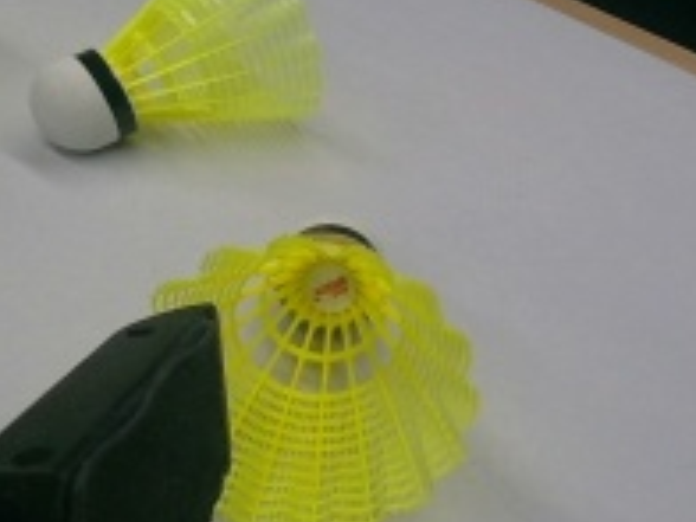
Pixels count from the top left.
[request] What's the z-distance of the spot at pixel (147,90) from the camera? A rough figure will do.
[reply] about 25 cm
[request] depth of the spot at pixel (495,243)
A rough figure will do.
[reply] about 25 cm
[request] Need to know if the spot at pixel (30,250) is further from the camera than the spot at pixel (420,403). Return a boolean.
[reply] true
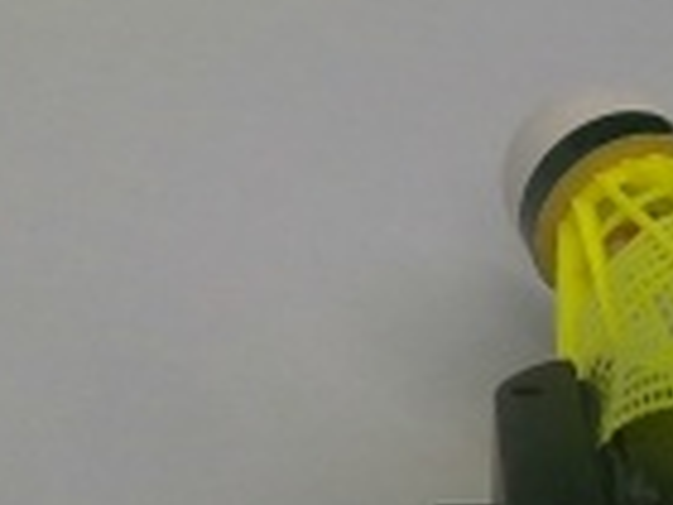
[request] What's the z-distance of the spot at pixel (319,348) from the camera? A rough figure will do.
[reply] about 16 cm
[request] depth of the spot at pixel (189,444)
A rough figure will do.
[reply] about 15 cm
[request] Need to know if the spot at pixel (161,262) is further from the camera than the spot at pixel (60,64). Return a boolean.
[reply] false
